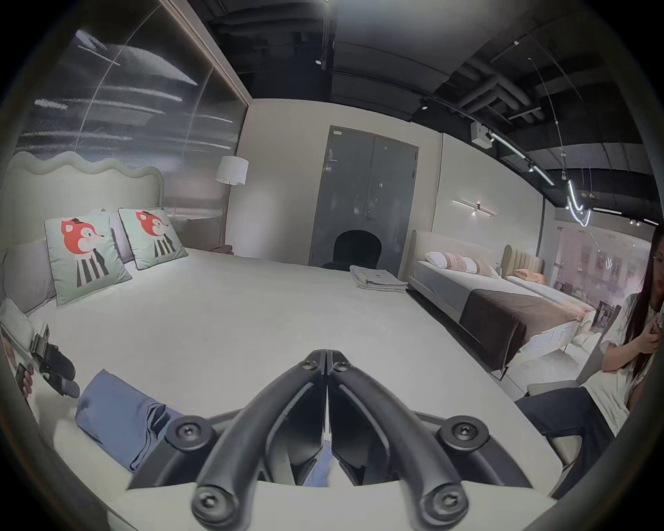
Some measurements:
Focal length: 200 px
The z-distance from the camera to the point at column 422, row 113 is 2.49m.
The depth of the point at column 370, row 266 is 1.94m.
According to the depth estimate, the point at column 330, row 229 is 2.87m from the camera.
